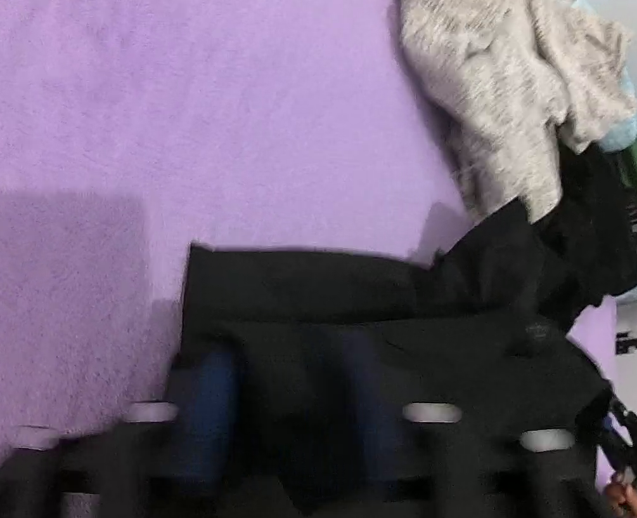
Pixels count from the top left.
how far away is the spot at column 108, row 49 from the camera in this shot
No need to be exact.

about 17 centimetres

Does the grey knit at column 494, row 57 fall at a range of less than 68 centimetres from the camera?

yes

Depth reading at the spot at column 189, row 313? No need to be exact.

about 17 centimetres

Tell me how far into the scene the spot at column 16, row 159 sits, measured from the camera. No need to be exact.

about 13 centimetres

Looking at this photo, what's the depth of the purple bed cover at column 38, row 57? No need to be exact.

about 14 centimetres

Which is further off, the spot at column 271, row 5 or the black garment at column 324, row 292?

the spot at column 271, row 5

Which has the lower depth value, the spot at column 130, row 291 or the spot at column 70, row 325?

the spot at column 70, row 325

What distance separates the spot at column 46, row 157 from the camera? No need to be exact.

about 14 centimetres

